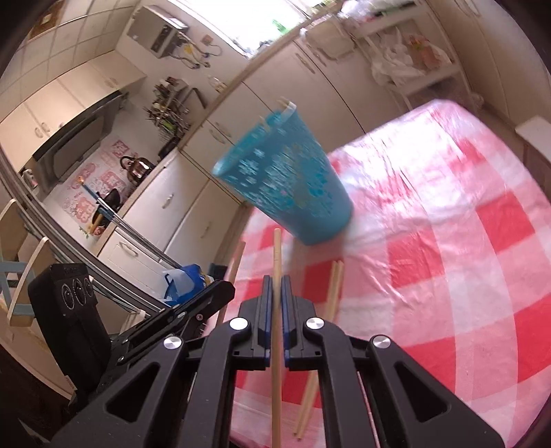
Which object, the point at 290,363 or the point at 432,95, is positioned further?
the point at 432,95

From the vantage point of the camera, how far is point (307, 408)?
0.14 meters

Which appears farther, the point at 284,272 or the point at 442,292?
the point at 284,272

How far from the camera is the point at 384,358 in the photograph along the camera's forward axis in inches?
2.21

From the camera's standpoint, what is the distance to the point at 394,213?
22.2 cm

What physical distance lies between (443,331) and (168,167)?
63.47 inches

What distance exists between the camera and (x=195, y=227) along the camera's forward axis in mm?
1381

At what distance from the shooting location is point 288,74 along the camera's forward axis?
0.90 meters

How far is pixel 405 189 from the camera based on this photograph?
0.23 metres

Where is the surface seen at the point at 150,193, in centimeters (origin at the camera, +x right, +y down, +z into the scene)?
(-82.2, -24.1, 118.6)

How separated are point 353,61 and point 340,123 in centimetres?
38.2

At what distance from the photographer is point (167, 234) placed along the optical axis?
1217mm

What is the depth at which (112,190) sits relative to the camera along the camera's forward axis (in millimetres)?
1144

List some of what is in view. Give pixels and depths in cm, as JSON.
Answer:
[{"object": "kettle", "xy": [136, 165], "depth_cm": 137.6}, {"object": "basket", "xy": [286, 186], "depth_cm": 22.2}]

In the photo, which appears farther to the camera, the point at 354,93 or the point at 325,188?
the point at 354,93

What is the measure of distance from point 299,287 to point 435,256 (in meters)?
0.16

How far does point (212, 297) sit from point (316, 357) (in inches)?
4.06

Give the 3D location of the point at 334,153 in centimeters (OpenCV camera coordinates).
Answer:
(12.0, -15.9, 40.9)
